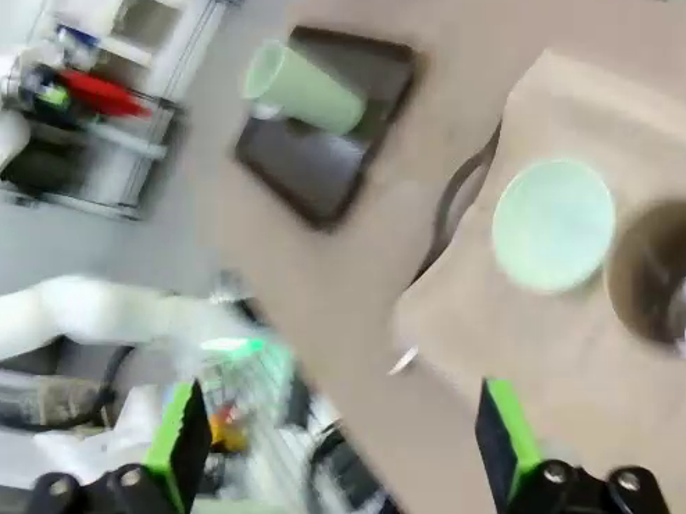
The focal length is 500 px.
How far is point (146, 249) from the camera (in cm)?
369.5
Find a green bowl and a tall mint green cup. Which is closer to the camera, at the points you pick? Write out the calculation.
Green bowl: at (556, 211), depth ≈ 39.7 cm
Tall mint green cup: at (283, 79), depth ≈ 60.4 cm
Comparison: 39.7 < 60.4
Answer: green bowl
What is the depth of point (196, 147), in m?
3.450
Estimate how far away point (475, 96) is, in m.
0.560
